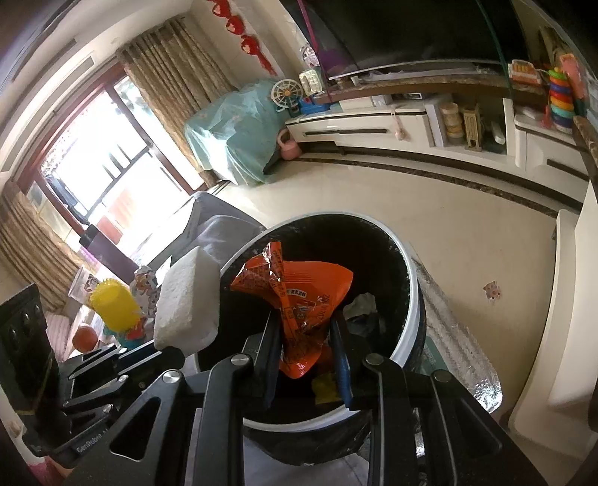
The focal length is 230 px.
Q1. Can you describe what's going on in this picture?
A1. A black gripper is reaching over a round bin in a living room, with an orange wrapper between its jaws. Behind it are a pale floor, a low white TV cabinet and a large dark screen. On the left, patterned curtains hang beside a bright window or glass door.

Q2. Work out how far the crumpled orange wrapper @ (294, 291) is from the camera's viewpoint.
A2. 118 mm

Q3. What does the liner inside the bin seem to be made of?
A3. It looks like thin black plastic.

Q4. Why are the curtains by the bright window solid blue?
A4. They aren't blue; they are a brownish-gold color with a pattern.

